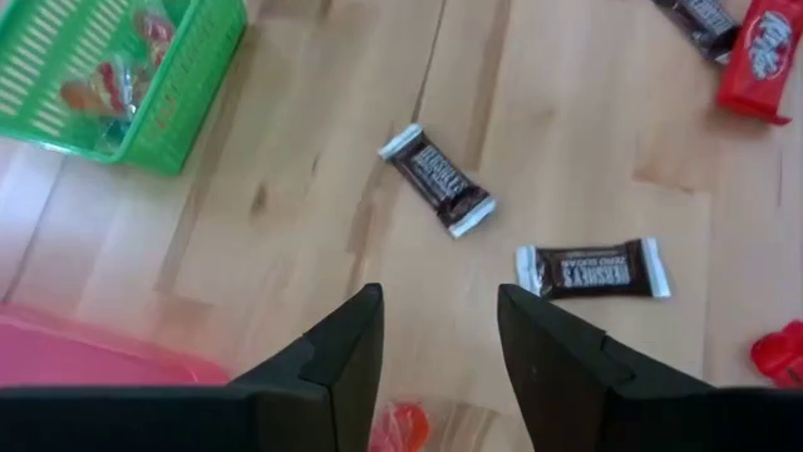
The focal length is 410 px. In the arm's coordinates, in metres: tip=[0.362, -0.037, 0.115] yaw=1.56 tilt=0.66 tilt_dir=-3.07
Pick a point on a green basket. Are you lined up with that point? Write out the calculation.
Green basket: pixel (59, 33)
Spot straight below the gripper: (437, 330)
Error right in the image: about -0.234 m
Error up in the image: about 0.178 m
Image right, in the arm's axes = (cos(yaw), sin(yaw)) = (cos(1.56), sin(1.56)) = (0.011, 1.000)
Image up, in the arm's axes = (-sin(yaw), cos(yaw)) = (-1.000, 0.011)
Move = error right * image right + error up * image up = -0.234 * (0.011, 1.000) + 0.178 * (-1.000, 0.011) = (-0.181, -0.232) m
New position = tip + move = (0.362, -0.037) + (-0.181, -0.232) = (0.181, -0.269) m
Length of the move = sqrt((-0.181)^2 + (-0.232)^2) = 0.294 m
Lined up (within 0.02 m)? 0.294 >= 0.02, so no
